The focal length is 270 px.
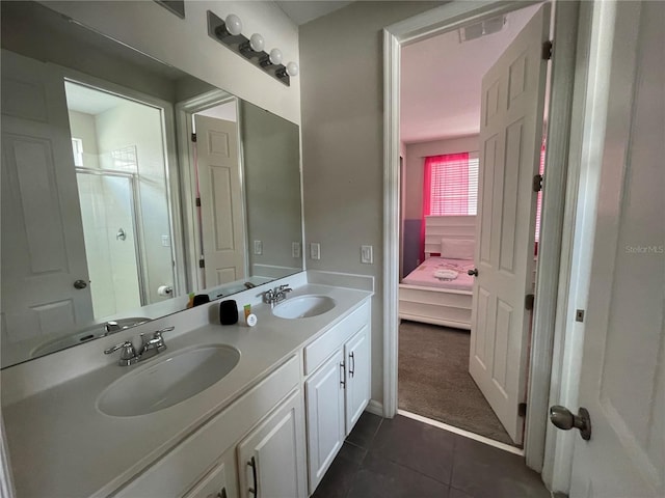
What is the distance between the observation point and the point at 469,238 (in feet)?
15.0

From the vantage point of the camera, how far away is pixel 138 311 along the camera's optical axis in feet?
3.65

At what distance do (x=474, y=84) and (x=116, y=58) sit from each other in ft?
9.51

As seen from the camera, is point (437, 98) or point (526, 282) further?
point (437, 98)

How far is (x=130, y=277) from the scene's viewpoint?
110 centimetres

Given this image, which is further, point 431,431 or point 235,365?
point 431,431

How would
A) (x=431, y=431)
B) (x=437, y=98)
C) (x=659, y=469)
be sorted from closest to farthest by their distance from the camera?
(x=659, y=469) < (x=431, y=431) < (x=437, y=98)

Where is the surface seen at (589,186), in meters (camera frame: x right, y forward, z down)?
(1.08, 1.14, -0.26)

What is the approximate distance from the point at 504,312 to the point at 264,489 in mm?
1553

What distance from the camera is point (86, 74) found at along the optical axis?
3.14ft

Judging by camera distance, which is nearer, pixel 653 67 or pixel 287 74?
pixel 653 67

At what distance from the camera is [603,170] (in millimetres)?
558

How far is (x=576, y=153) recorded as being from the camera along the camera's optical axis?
3.85 ft

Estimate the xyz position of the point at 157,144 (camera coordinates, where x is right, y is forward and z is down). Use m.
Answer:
(-0.76, 1.18, -0.45)

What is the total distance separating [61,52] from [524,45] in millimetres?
2012

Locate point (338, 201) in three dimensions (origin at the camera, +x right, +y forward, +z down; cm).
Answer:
(4, 184, -32)

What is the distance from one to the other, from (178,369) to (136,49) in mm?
1259

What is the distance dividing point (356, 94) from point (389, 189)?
632mm

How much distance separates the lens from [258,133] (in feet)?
5.59

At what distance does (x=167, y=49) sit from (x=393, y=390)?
7.31ft

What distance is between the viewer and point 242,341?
1.13m

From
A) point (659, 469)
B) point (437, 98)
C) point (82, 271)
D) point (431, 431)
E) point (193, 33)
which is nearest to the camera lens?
point (659, 469)

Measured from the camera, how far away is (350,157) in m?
1.76
